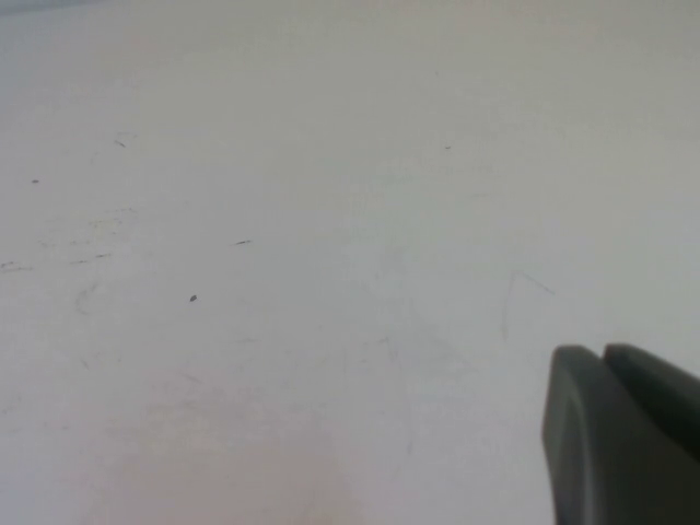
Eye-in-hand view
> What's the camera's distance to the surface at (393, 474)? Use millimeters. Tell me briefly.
The distance from the camera to the surface at (393, 474) is 265 mm.
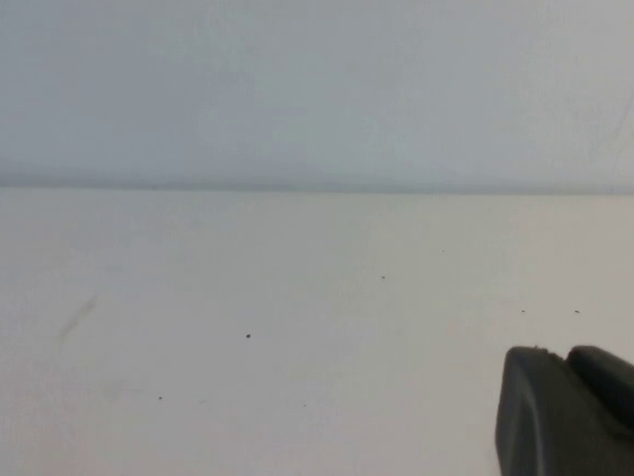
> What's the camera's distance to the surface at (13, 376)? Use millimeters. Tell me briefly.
The distance from the camera to the surface at (13, 376) is 438 mm.
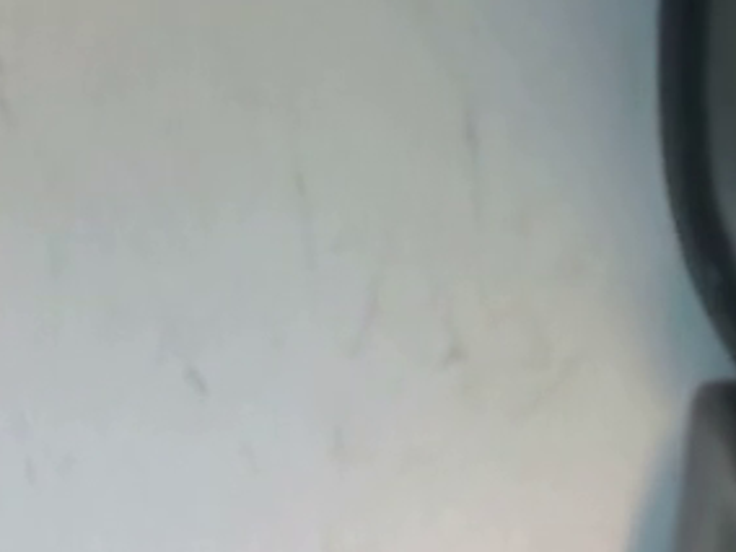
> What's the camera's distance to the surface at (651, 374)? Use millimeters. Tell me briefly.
The distance from the camera to the surface at (651, 374) is 147 mm.
